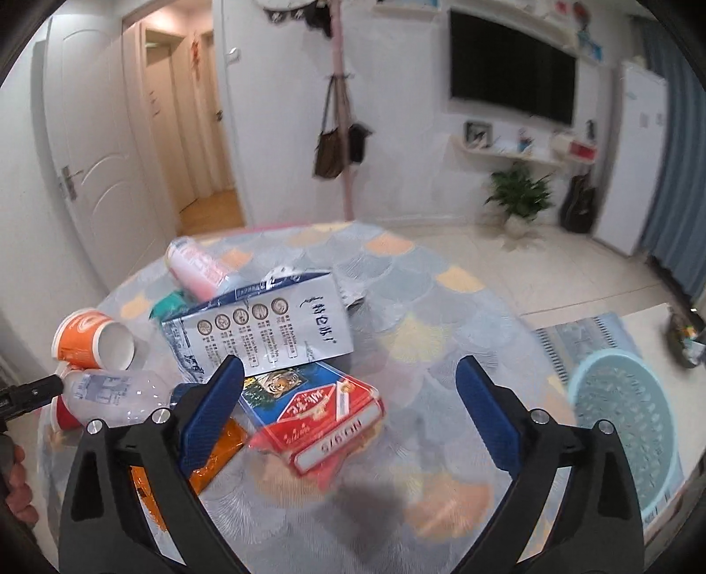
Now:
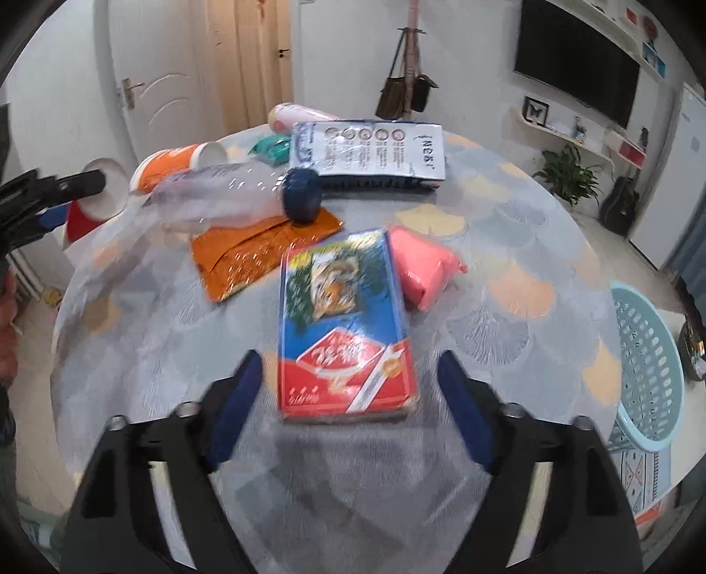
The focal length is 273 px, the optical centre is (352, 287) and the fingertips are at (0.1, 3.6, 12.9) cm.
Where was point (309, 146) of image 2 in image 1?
[189, 351]
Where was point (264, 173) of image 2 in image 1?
[153, 399]
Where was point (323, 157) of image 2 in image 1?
[208, 362]
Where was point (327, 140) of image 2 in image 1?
[203, 338]
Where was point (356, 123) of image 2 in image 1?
[227, 305]
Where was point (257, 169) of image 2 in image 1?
[147, 390]
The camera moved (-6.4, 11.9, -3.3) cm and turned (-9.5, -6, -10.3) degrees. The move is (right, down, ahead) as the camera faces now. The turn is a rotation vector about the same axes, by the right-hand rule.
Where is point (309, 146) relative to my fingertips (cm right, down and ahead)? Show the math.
In image 1: (189, 351)
Lens distortion: too large to triangulate
Depth by eye ≈ 20.6 cm
Right of the camera ≈ -3.6 cm
Down from the camera ≈ -11.9 cm
From the fingertips = (right, down, depth) - fingertips = (-3.6, -11.9, 20.6) - (0.1, 3.6, 12.9) = (-3.7, -15.5, 7.7) cm
Would closing now pinch that exact spot? no
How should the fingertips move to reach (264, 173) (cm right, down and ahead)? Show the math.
In image 1: (153, 399)
Lens distortion: too large to triangulate
Depth by eye ≈ 18.8 cm
Right of the camera ≈ -6.7 cm
Down from the camera ≈ -8.7 cm
From the fingertips = (right, down, depth) - fingertips = (-6.7, -8.7, 18.8) - (0.1, 3.6, 12.9) = (-6.8, -12.3, 5.9) cm
Would closing now pinch that exact spot? no
